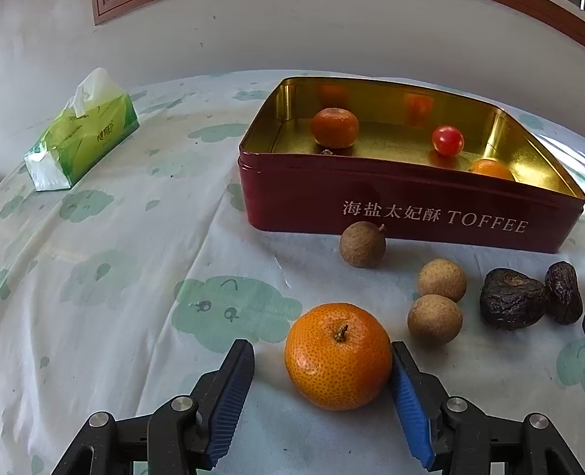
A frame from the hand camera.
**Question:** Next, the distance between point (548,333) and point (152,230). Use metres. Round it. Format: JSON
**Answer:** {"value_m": 0.26}

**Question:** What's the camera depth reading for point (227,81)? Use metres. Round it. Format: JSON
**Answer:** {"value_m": 0.45}

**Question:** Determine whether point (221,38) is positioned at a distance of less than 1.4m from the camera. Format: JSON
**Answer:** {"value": true}

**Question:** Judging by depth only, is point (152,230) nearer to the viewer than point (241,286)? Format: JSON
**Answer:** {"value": false}

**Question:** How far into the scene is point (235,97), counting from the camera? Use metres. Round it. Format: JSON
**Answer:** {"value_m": 0.38}

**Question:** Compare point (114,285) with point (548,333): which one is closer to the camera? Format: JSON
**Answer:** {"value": "point (548,333)"}

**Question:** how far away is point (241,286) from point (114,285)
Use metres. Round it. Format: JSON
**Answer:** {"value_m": 0.08}

